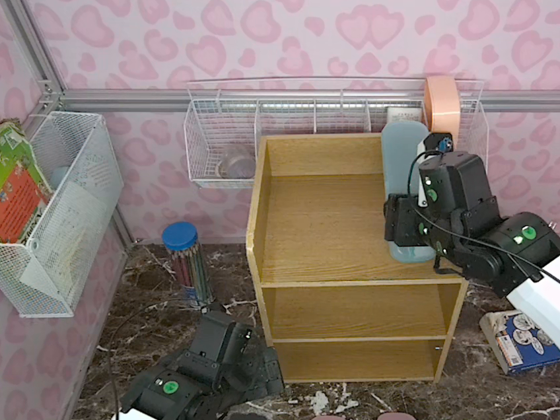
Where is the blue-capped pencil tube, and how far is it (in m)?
(180, 238), 0.970 m
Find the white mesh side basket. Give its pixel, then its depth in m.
(48, 273), 0.740 m
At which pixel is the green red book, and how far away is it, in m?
(1, 193), 0.734 m
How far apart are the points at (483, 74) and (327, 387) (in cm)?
68.5
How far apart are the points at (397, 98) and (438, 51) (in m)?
0.112
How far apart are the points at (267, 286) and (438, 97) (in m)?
0.433
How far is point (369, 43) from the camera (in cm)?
91.8
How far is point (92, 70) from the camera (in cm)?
94.7
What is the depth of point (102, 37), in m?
0.896
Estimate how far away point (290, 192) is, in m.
0.862
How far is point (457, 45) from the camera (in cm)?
92.0
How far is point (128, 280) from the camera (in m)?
1.171
